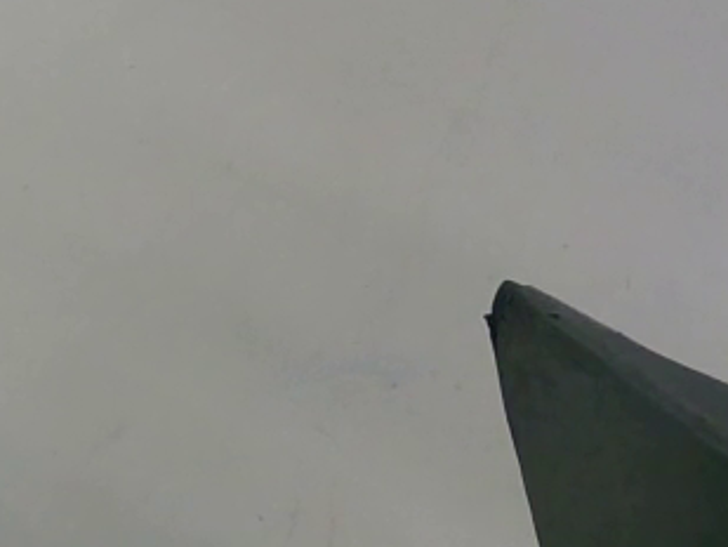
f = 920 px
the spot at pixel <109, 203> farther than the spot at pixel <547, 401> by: 27 cm
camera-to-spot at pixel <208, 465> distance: 37 cm
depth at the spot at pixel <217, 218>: 41 cm
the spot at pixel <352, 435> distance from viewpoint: 39 cm
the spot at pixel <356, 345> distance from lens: 40 cm
